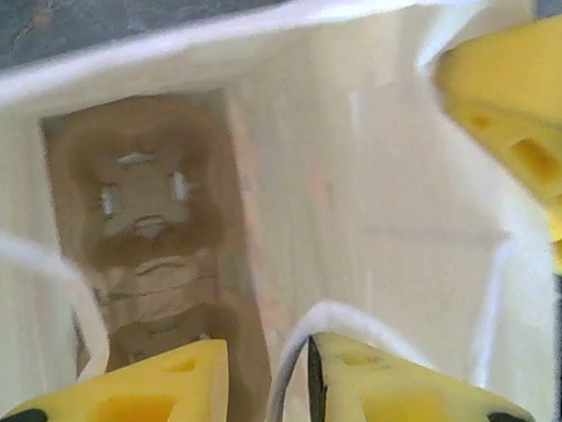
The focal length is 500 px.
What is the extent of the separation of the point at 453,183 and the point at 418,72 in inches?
1.06

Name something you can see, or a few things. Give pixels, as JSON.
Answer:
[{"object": "brown cup carrier", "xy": [148, 238]}]

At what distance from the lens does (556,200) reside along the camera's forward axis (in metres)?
0.105

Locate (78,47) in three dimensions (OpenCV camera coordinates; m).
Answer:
(-0.147, -0.119, 0.345)

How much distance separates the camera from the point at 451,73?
4.38 inches

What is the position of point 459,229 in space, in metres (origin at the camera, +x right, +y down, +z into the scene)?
(0.039, 0.004, 0.111)

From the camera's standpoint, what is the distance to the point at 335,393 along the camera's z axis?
0.070 m

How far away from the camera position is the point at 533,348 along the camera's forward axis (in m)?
0.103

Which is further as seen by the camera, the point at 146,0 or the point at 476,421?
the point at 146,0

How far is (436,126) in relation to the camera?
4.49 inches

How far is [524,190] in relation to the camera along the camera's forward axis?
109mm

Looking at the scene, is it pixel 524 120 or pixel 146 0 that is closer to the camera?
pixel 524 120

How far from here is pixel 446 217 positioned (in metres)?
0.113

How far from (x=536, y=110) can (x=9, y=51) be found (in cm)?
34.3

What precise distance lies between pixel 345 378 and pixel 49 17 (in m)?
0.357

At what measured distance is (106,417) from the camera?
7.2cm

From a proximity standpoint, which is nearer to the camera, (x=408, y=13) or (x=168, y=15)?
(x=408, y=13)

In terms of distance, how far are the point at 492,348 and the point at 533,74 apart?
2.20 inches
